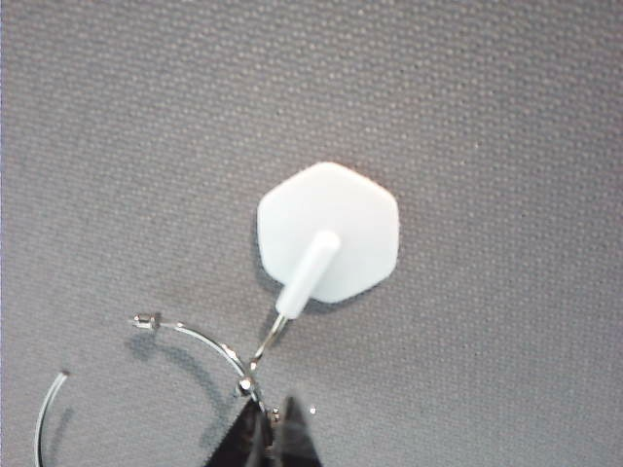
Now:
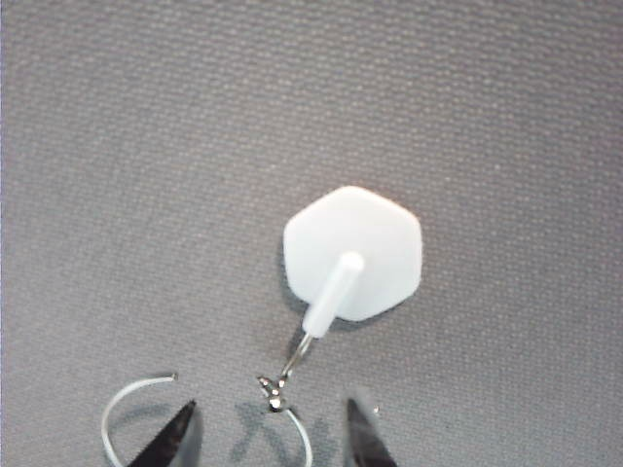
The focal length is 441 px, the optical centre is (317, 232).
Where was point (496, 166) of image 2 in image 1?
[475, 145]
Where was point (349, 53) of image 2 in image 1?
[326, 21]
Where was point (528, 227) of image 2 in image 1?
[505, 208]
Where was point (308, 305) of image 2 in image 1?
[282, 285]
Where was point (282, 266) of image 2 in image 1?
[256, 244]
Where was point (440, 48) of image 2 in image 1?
[419, 18]
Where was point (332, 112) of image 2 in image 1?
[308, 83]
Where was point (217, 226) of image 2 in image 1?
[188, 201]
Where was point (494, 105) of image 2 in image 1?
[474, 81]
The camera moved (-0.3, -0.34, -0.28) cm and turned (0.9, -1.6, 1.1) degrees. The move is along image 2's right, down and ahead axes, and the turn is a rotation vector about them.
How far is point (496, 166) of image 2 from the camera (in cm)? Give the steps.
Match in image 1: (475, 145)
Lens distortion: small
Without the rotation = (475, 145) rotated by (-0.9, 1.6, -1.1) degrees = (487, 148)
Parallax in y = 148 - 166 = -18 px
Pixels from centre = 148 - 232 = -84 px
Depth = (focal length × move down - pixels from centre × move ahead) / parallax = (441 × (-0.34) - (-84) × (-0.28)) / (-18) = (-149.94 - 23.52) / (-18) = -173.46 / (-18) = 9.6 cm
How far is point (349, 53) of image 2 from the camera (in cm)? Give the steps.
Match in image 1: (326, 21)
Lens distortion: small
Without the rotation = (326, 21) rotated by (-0.9, 1.6, -1.1) degrees = (334, 29)
Parallax in y = 29 - 53 = -24 px
Pixels from centre = 29 - 232 = -203 px
Depth = (focal length × move down - pixels from centre × move ahead) / parallax = (441 × (-0.34) - (-203) × (-0.28)) / (-24) = (-149.94 - 56.84) / (-24) = -206.78 / (-24) = 8.6 cm
